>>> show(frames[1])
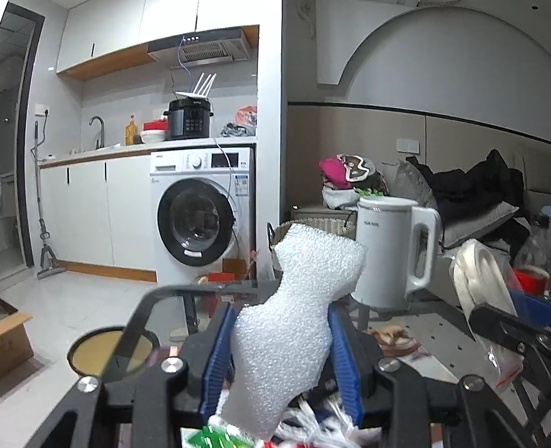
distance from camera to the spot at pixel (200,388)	6.8 cm
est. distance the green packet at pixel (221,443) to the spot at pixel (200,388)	25.5 cm
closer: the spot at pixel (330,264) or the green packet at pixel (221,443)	the spot at pixel (330,264)
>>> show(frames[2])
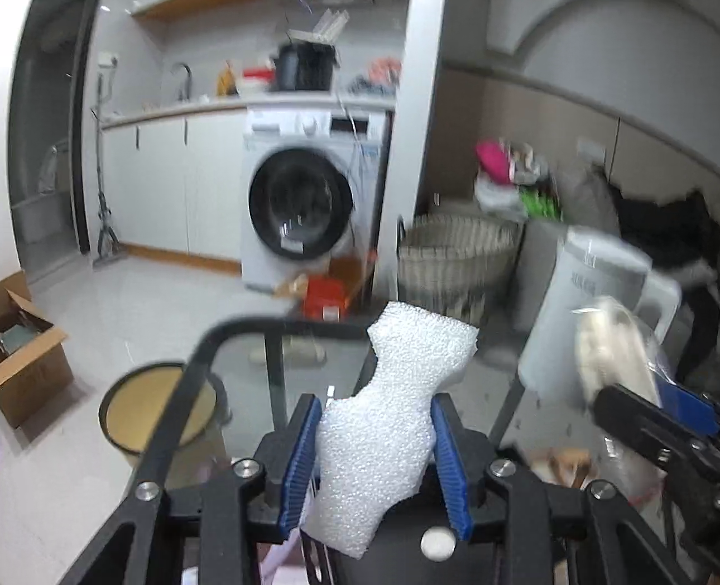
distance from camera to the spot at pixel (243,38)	160.5 cm
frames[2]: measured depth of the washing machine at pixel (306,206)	139.6 cm
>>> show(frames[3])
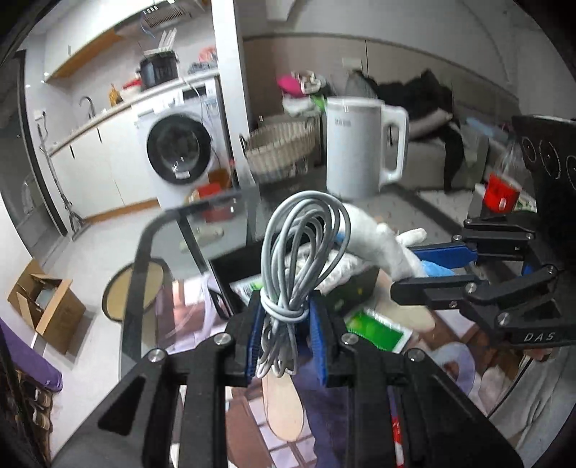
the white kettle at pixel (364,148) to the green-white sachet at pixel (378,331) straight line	35.2 cm
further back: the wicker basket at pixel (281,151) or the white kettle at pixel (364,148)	the wicker basket
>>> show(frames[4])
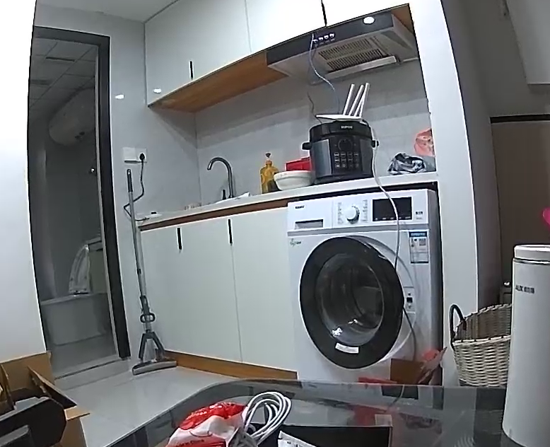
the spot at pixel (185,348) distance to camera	235.2 cm
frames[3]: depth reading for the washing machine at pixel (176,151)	124.6 cm
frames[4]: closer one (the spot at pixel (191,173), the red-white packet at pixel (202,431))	the red-white packet at pixel (202,431)
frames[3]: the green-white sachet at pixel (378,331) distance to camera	23.5 cm
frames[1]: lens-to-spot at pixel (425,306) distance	56.4 cm
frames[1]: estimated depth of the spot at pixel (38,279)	162.3 cm
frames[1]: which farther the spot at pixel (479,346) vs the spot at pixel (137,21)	the spot at pixel (137,21)
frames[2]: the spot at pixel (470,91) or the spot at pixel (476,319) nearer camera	the spot at pixel (476,319)
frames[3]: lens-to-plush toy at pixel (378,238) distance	11.9 cm
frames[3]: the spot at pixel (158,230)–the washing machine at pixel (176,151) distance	99.9 cm
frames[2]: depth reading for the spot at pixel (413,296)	117.7 cm
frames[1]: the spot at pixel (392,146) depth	194.4 cm
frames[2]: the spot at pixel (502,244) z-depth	120.5 cm
